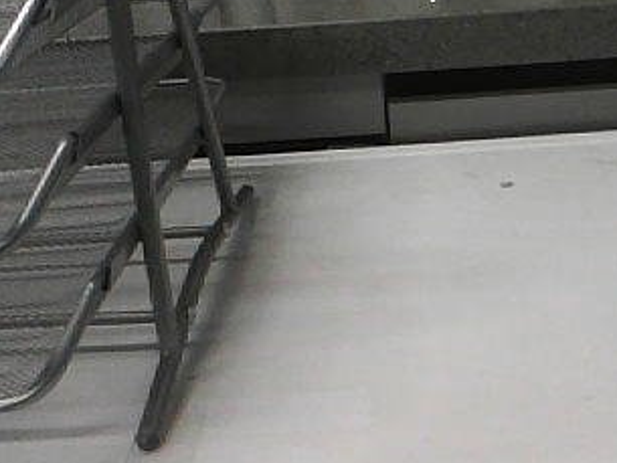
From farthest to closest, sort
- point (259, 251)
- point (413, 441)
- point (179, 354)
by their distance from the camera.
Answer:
point (259, 251) > point (179, 354) > point (413, 441)

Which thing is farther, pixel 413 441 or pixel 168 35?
pixel 168 35

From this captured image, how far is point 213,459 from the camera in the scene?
431 mm

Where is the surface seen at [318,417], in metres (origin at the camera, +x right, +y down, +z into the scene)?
(0.004, 0.084, 0.450)

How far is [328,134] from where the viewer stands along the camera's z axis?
0.76 metres

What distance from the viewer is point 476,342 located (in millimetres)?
490

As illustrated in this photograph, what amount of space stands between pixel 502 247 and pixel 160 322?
0.21m

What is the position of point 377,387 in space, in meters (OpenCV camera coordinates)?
(0.032, 0.073, 0.466)

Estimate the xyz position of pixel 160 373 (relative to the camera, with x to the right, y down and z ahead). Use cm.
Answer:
(-6.9, 6.7, 47.4)

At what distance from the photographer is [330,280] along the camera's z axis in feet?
1.88

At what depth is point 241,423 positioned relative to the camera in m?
0.45

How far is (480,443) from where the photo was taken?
418mm

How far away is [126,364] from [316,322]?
99 mm

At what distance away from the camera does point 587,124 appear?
0.74 meters

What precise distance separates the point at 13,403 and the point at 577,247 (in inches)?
12.78

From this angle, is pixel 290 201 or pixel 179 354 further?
pixel 290 201

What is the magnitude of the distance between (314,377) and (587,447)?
138mm

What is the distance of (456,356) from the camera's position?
48.1cm

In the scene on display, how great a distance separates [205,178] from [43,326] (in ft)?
0.64

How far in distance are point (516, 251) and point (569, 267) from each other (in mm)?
37

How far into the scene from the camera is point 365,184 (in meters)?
0.69

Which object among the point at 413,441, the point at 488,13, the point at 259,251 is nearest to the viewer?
the point at 413,441
